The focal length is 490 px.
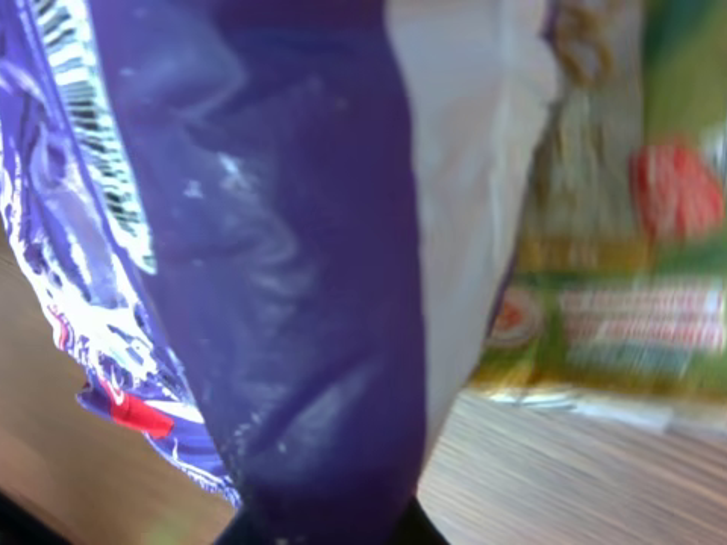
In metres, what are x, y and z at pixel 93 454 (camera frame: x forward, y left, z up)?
(0.262, 0.150, -0.101)

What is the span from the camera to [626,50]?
0.330 ft

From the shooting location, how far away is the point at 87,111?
0.208ft

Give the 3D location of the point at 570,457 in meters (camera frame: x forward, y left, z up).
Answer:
(0.144, -0.059, -0.053)

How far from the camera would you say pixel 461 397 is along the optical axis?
0.495 ft

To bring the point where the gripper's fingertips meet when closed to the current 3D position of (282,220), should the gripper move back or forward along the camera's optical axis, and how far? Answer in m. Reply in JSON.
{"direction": "back", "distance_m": 0.038}

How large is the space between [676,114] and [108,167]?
10.6 centimetres

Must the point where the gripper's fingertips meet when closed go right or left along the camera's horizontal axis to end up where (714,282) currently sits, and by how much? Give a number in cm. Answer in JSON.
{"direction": "right", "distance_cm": 8.3}

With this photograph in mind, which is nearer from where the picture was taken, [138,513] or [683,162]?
[683,162]

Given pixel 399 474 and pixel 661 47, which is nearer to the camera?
pixel 399 474

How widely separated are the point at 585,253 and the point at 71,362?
0.234 meters

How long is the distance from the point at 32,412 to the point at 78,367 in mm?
73

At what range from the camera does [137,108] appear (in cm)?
5.9

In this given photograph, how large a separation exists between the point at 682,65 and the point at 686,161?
1.9cm

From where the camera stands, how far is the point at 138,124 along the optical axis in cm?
6.0

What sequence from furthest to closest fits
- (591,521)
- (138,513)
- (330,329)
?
(138,513)
(591,521)
(330,329)

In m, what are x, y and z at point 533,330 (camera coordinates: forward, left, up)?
(0.128, -0.043, -0.015)

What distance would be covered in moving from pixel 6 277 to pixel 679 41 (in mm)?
273

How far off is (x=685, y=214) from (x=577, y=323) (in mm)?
33

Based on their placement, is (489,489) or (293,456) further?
(489,489)

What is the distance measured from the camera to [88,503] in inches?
11.38

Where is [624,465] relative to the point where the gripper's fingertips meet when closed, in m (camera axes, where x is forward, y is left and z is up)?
(0.044, -0.078, -0.018)

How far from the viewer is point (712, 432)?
12.6 centimetres

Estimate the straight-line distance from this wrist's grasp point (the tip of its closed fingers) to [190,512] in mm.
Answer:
191

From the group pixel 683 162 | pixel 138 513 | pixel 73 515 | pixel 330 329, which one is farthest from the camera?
pixel 73 515

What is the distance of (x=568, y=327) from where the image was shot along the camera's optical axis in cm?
12.5

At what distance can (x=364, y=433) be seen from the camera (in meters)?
0.063
